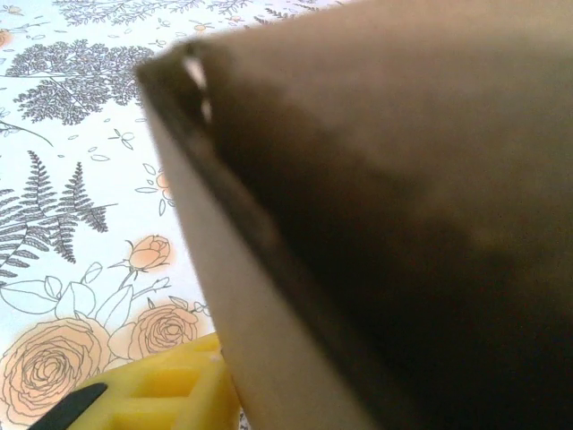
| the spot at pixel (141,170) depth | 18.9 centimetres |
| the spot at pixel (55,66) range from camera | 23.0 centimetres |
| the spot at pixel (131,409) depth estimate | 5.9 centimetres |
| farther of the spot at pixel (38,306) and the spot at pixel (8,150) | The spot at pixel (8,150) |
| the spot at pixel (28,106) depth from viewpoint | 20.7 centimetres |
